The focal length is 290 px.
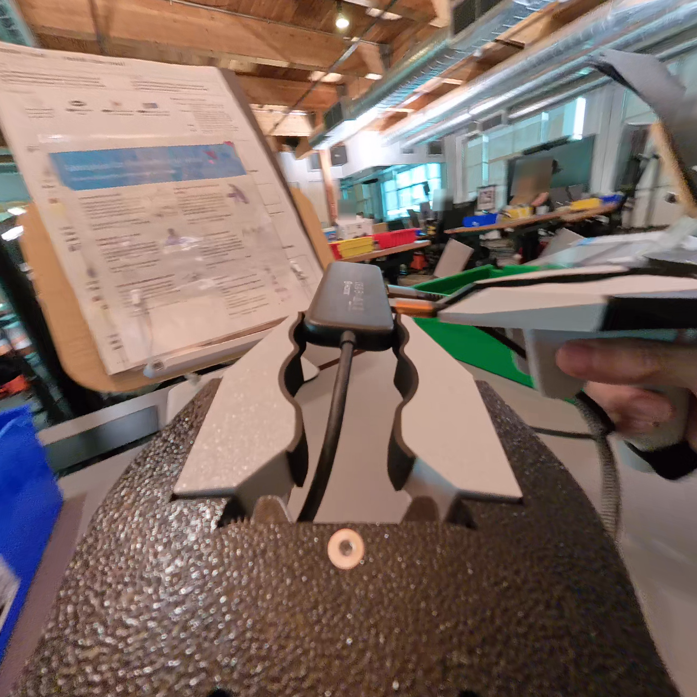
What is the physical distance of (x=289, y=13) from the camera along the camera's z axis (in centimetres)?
350.9

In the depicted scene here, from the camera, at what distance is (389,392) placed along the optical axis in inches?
15.43

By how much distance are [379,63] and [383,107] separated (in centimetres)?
63.8

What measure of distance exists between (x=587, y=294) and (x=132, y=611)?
163mm

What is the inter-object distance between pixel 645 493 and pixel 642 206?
5.847 meters

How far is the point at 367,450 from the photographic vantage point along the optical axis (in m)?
0.296

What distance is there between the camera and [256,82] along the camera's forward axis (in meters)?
4.657

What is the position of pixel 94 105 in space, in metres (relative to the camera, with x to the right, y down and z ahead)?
(-0.322, -0.309, 0.372)

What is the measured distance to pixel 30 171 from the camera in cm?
32.1

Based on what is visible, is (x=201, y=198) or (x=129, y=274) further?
(x=201, y=198)

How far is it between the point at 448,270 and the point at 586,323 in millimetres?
3578

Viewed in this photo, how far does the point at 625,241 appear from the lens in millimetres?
1244

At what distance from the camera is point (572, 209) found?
3.558m

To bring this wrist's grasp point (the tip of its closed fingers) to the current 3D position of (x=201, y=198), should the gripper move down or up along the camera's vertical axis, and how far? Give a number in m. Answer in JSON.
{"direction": "up", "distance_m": 0.185}

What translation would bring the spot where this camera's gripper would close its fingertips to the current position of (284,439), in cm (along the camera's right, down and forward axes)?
(-1.6, 3.7, -7.9)

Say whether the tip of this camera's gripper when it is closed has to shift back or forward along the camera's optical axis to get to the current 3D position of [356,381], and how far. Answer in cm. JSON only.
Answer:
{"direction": "forward", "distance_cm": 28.3}

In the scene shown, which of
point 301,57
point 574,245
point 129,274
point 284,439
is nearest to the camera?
point 284,439

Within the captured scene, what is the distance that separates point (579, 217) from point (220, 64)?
526.2cm

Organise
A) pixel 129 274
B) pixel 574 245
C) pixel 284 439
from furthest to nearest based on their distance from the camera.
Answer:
pixel 574 245
pixel 129 274
pixel 284 439

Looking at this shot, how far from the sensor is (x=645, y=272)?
0.150m

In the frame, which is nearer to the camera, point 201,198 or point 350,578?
point 350,578

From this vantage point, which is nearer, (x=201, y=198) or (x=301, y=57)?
(x=201, y=198)

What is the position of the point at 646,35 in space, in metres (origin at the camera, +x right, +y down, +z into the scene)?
(4.006, -4.206, 3.933)

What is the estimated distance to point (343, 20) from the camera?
342.9 cm

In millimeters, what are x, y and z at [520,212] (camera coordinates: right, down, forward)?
(1903, -1508, 3245)

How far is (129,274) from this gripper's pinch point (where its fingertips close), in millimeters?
317

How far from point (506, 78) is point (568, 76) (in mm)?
1050
